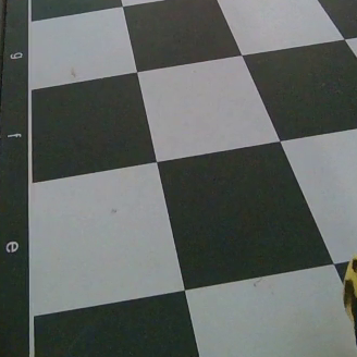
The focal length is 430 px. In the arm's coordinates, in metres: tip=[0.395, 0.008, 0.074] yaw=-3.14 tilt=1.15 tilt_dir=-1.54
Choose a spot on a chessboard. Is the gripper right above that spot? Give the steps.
Chessboard: at (217, 128)
Where the gripper would land: (136, 308)
Error right in the picture ≈ 0.028 m
Error up in the picture ≈ 0.056 m
Picture right, in the arm's axes = (cos(yaw), sin(yaw)) = (cos(-3.14), sin(-3.14)) = (-1.000, -0.002)
Picture up, in the arm's axes = (-sin(yaw), cos(yaw)) = (0.002, -1.000)
Move = error right · picture right + error up · picture up = 0.028 · (-1.000, -0.002) + 0.056 · (0.002, -1.000) = (-0.028, -0.056) m
New position = tip + move = (0.395, 0.008) + (-0.028, -0.056) = (0.367, -0.048) m
Distance to move = √((-0.028)² + (-0.056)²) = 0.063 m
Lined up (within 0.02 m)? 0.063 ≥ 0.02, so no
